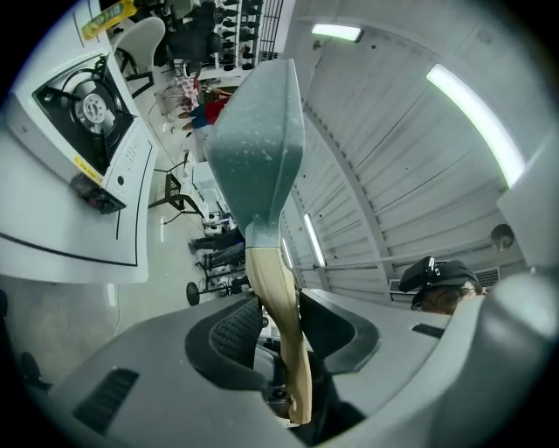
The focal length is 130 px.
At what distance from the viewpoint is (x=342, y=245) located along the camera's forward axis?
251.7 cm

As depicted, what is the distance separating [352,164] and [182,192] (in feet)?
7.637

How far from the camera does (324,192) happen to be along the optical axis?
271.9 cm

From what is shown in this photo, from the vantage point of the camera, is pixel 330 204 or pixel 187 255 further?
pixel 330 204

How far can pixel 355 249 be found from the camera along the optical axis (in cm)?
219.9

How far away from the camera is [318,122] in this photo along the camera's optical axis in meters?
2.191

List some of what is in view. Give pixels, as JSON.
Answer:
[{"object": "handle", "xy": [279, 324]}, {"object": "pan", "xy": [258, 131]}, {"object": "stove", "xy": [87, 105]}]

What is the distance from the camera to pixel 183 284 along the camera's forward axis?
1.687m

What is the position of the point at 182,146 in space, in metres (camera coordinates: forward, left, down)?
(2.362, 2.206, -1.791)

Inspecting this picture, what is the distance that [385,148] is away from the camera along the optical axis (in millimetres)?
1243

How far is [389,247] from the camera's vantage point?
153.1cm

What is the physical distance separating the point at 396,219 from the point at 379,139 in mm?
1043

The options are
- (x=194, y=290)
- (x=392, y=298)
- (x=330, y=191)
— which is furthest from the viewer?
(x=330, y=191)

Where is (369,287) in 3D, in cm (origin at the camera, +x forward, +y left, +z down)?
(194.5, -157.7, 110.4)

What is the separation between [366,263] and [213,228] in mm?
3660

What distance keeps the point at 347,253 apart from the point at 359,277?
526 mm

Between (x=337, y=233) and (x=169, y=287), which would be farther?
(x=337, y=233)

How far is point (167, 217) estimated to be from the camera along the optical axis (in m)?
1.702
